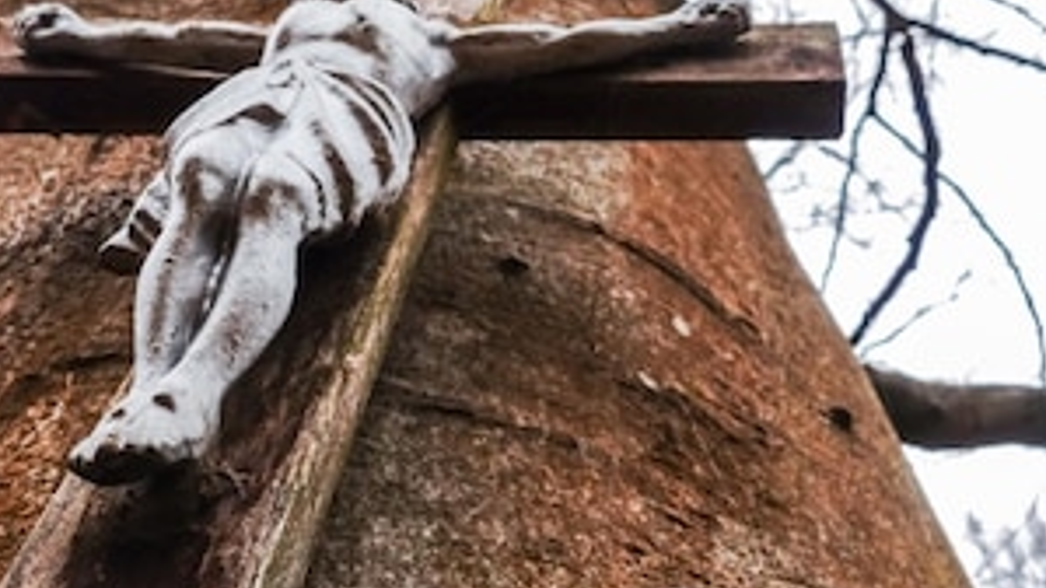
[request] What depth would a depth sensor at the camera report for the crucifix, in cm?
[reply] The crucifix sits about 75.4 centimetres away.
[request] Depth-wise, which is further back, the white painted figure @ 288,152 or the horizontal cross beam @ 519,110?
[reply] The more distant is the horizontal cross beam.
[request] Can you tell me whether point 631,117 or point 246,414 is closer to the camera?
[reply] Pretty sure it's point 246,414.
